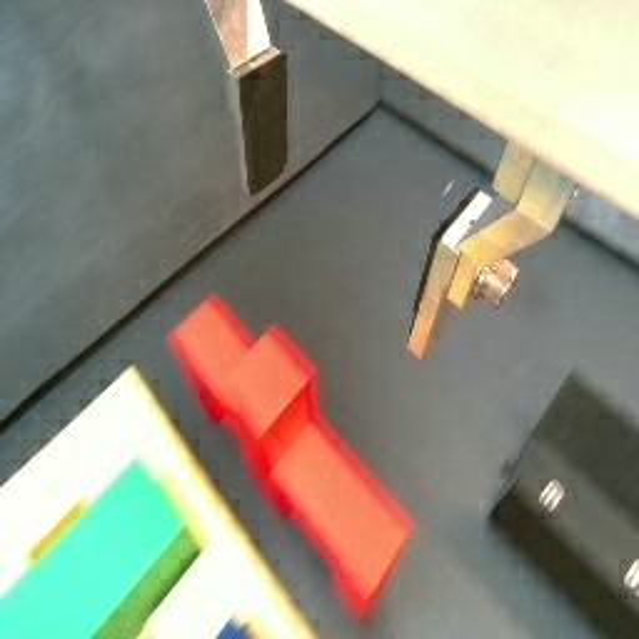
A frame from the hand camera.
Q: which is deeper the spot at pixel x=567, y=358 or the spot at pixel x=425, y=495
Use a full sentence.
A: Comparing how far the spot at pixel x=567, y=358 and the spot at pixel x=425, y=495 are from the camera, the farther is the spot at pixel x=567, y=358.
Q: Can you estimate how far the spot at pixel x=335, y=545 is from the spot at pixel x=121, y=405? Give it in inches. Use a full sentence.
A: In the real scene, the spot at pixel x=121, y=405 and the spot at pixel x=335, y=545 are separated by 5.4 inches, point to point.
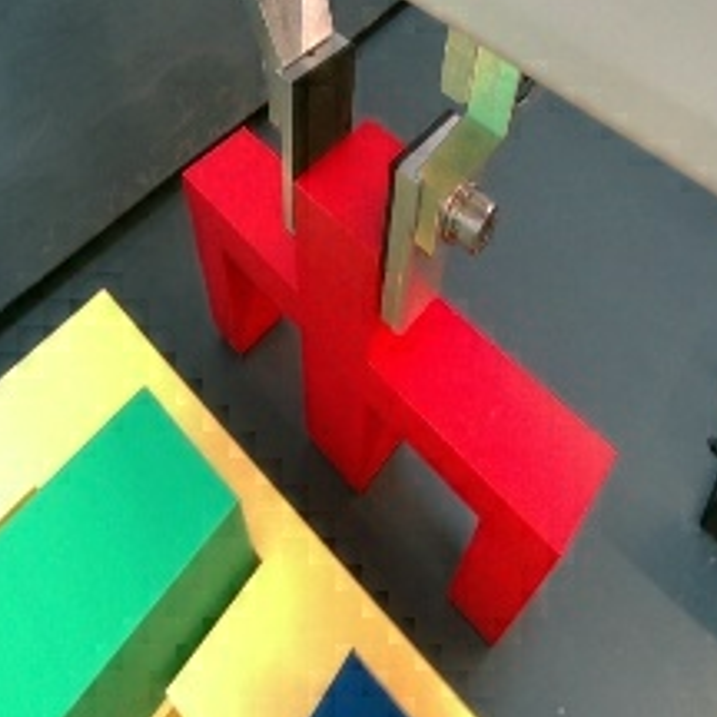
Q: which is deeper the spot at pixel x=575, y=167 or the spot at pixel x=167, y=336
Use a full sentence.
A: Comparing how far the spot at pixel x=575, y=167 and the spot at pixel x=167, y=336 are from the camera, the farther is the spot at pixel x=575, y=167.
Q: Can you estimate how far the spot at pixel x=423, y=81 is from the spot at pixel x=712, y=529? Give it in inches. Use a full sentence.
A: In the real scene, the spot at pixel x=712, y=529 and the spot at pixel x=423, y=81 are separated by 9.9 inches, point to point.
